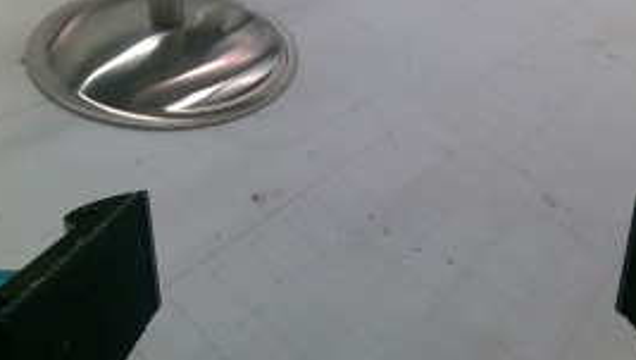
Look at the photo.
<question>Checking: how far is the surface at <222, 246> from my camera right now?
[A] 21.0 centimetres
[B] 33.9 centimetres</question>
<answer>[A]</answer>
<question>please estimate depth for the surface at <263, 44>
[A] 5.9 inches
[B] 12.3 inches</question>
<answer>[B]</answer>
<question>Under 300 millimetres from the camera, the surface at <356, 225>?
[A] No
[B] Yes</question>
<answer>[B]</answer>
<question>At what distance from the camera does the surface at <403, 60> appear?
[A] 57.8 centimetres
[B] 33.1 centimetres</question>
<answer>[B]</answer>
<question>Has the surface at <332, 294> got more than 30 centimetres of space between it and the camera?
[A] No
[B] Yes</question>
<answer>[A]</answer>
